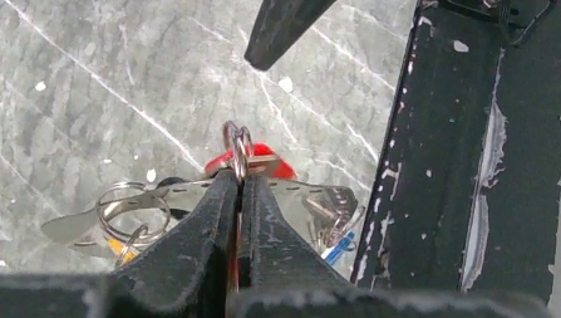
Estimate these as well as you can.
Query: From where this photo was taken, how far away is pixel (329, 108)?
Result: approx. 36.2 centimetres
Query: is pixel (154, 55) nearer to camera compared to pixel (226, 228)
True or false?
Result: false
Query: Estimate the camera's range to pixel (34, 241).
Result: approx. 31.4 centimetres
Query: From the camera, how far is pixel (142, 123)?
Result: approx. 34.4 centimetres
